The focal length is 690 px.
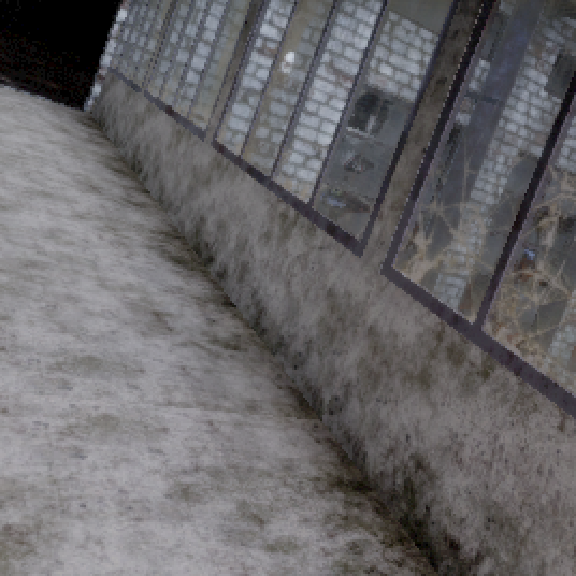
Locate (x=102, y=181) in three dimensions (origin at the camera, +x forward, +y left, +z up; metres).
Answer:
(7.22, 1.76, 1.09)

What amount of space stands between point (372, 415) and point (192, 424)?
0.78 meters

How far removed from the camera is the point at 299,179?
13.5 metres

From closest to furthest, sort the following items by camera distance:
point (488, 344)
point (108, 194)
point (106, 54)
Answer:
point (488, 344) < point (108, 194) < point (106, 54)

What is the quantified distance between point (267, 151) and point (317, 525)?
11.0m

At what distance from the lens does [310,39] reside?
41.1 ft

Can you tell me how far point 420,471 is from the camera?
281 centimetres

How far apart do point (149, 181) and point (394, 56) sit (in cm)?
744

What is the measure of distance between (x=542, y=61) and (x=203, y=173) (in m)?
11.3

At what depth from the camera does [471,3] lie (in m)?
3.08

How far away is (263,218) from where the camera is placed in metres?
4.75

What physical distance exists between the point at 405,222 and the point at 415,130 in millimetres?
478

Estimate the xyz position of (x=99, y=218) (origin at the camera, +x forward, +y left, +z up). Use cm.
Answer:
(587, 144, 59)

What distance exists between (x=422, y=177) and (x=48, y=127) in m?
7.14

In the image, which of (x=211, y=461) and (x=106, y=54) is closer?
(x=211, y=461)

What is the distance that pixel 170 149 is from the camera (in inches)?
283

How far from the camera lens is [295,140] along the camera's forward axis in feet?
43.2

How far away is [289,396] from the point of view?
371 centimetres

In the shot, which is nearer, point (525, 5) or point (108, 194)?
point (108, 194)

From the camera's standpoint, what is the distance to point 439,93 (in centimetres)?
318

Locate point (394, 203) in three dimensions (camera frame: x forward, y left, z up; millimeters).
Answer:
(3350, -539, 427)

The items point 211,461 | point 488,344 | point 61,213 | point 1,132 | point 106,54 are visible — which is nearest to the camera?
point 488,344
